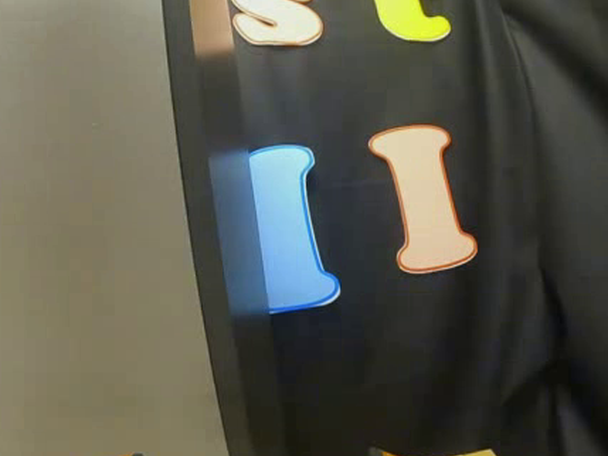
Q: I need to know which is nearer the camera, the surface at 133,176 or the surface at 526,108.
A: surface at 133,176
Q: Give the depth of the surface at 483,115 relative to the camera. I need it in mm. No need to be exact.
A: 919
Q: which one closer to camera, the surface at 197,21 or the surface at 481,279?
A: surface at 197,21
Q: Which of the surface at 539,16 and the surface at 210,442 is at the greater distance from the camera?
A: surface at 539,16
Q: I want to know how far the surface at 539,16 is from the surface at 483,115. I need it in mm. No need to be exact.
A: 295
